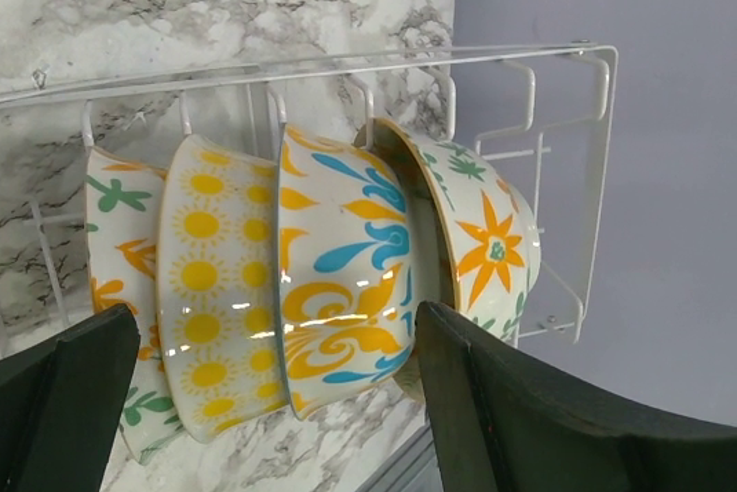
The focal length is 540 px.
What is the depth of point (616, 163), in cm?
55.0
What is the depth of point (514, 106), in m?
0.593
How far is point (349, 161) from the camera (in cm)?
19.0
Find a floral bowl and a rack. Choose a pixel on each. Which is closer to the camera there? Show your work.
Floral bowl: pixel (346, 259), depth ≈ 17.1 cm
Rack: pixel (258, 98), depth ≈ 35.3 cm
Depths: 17.1 < 35.3
Closer: floral bowl
